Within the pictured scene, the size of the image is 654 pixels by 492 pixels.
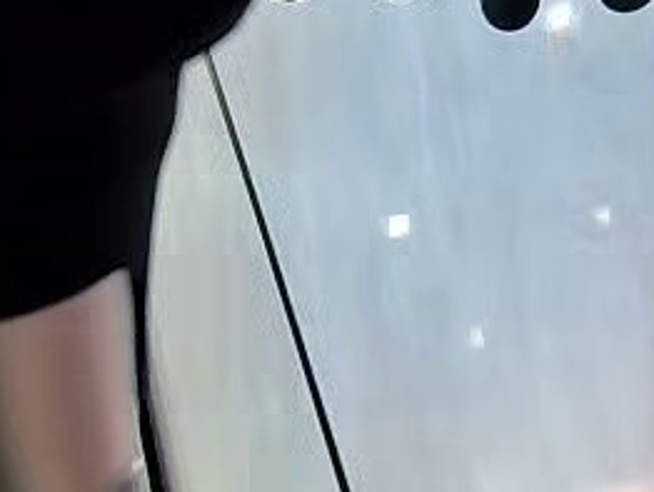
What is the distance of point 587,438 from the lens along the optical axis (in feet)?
0.86

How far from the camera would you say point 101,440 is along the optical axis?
0.08 meters

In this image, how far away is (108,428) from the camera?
0.272 ft

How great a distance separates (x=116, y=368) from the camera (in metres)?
0.08

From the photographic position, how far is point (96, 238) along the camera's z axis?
0.07 m

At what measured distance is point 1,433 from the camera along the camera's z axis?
0.253 feet
